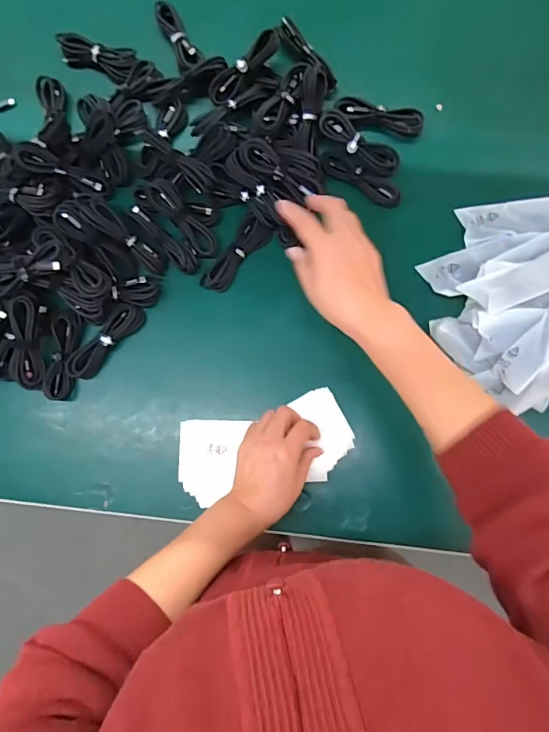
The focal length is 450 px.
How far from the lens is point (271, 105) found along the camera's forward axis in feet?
1.83

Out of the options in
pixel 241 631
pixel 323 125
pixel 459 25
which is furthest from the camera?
pixel 459 25

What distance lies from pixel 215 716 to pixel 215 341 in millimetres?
420

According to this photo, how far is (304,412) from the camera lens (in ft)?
1.72

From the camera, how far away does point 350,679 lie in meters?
0.21

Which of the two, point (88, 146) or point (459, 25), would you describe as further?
point (459, 25)

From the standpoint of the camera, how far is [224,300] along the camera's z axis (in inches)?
22.47

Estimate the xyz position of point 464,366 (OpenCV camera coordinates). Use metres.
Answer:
(0.214, 0.000, 0.503)

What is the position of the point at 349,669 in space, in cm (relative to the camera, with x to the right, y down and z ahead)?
(3.6, 14.5, 21.3)

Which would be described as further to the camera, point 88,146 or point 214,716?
point 88,146

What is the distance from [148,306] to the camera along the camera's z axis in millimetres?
569

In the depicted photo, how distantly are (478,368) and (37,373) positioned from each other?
1.723 feet

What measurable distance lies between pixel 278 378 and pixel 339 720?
15.51 inches

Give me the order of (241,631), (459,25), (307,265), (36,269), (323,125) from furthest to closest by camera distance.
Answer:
(459,25), (323,125), (36,269), (307,265), (241,631)

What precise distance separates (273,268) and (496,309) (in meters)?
0.26

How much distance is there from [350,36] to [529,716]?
40.80 inches

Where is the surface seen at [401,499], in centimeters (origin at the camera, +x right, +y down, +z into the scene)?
(15.2, 16.1, 53.5)

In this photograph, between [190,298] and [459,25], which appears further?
[459,25]

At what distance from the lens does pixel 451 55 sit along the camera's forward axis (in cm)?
78.7

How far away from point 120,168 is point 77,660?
0.54 m

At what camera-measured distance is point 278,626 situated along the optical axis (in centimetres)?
23.6

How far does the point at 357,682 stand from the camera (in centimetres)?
20.7

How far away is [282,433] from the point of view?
47.3 cm
